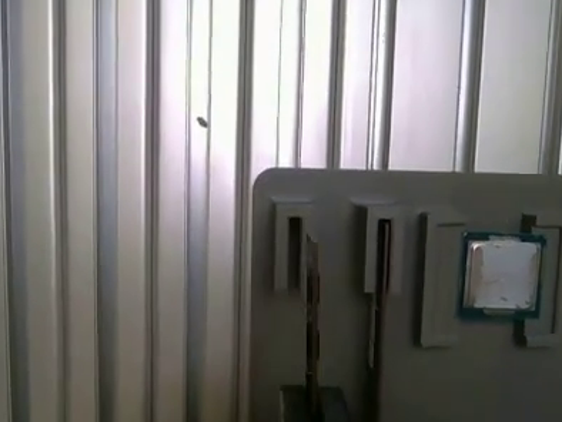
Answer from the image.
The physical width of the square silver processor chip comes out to 3.2 centimeters.
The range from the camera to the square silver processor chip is 23.8 centimeters.
